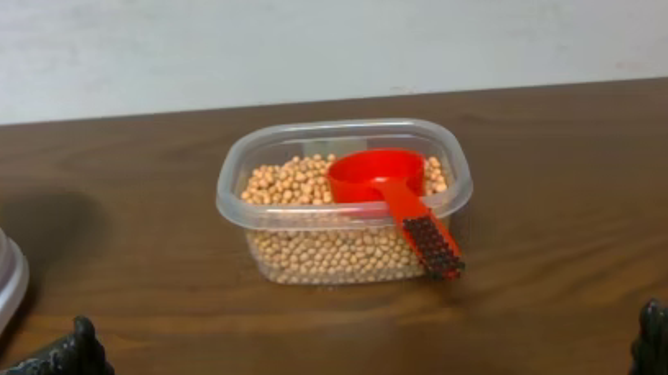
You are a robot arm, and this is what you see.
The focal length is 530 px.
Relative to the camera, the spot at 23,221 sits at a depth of 45.0 cm.
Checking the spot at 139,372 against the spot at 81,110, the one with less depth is the spot at 139,372.
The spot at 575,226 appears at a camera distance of 38.9 cm.
